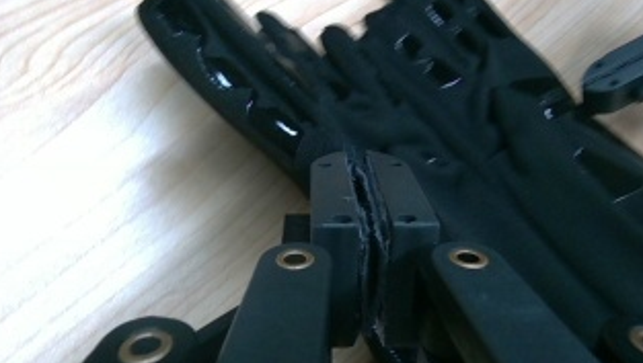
Query: The spot at (446,175) vs the spot at (479,292): how much deeper into the scene is the first (m)? Answer in a sentence.
Result: Depth difference is 0.105 m.
Query: Find which of the spot at (418,292) and the spot at (79,42) lies farther from the camera. Answer in a sentence.
Result: The farther one is the spot at (79,42).
Query: Any idea how far the spot at (479,292) is from the spot at (79,42) (m)? Answer in a sentence.
Result: They're about 0.157 m apart.
Query: quick q: the spot at (370,117) farther from cam than the spot at (146,195)? Answer yes or no.
Result: Yes
Query: What's the length of the vector from the spot at (446,175) to the spot at (418,292) (m)? Answer in a sentence.
Result: They're about 0.095 m apart.
